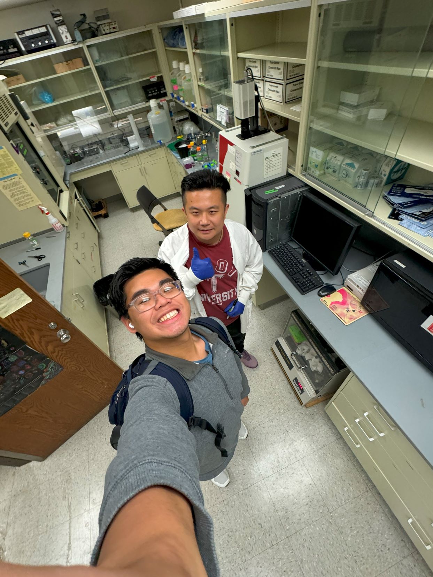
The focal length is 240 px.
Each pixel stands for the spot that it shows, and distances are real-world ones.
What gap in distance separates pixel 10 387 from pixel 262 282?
1.94m

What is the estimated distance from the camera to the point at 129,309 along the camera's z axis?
0.89 metres

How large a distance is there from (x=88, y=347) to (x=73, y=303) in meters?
0.43

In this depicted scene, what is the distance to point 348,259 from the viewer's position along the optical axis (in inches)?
69.9

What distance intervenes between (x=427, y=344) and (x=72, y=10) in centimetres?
513

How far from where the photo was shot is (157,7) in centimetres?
337

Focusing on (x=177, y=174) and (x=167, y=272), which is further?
(x=177, y=174)

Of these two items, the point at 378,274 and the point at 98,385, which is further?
the point at 98,385

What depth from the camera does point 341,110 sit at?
138cm

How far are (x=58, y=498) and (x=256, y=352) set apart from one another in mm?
1769

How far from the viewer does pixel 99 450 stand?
181 cm

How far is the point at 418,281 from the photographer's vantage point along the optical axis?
1.11 metres

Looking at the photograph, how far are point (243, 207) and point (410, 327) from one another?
1.33 m

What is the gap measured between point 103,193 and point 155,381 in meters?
4.69

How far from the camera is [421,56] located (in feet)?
3.36

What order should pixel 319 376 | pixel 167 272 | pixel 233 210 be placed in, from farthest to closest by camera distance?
pixel 233 210 → pixel 319 376 → pixel 167 272

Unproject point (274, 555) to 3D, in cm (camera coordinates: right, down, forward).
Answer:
(32, 148, 133)

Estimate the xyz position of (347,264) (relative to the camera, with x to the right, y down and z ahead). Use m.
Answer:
(0.94, -0.17, 1.75)

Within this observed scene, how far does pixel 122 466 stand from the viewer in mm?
495

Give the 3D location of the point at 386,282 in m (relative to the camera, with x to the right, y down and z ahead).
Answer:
(0.87, -0.03, 1.24)

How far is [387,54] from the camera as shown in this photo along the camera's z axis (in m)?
1.10

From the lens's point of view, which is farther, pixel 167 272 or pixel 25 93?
pixel 25 93

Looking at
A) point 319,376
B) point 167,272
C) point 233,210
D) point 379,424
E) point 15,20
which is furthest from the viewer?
point 15,20
